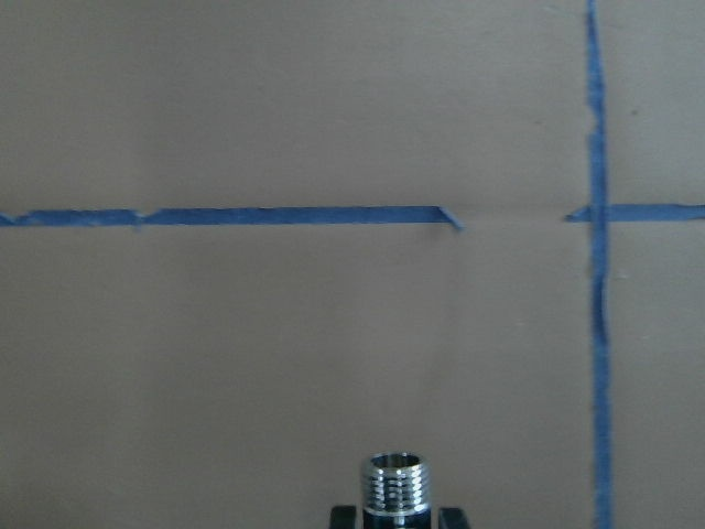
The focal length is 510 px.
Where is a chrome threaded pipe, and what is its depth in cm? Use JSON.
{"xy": [394, 476], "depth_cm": 14.6}
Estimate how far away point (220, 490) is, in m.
0.306
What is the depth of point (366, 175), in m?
0.300
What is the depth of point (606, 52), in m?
0.294
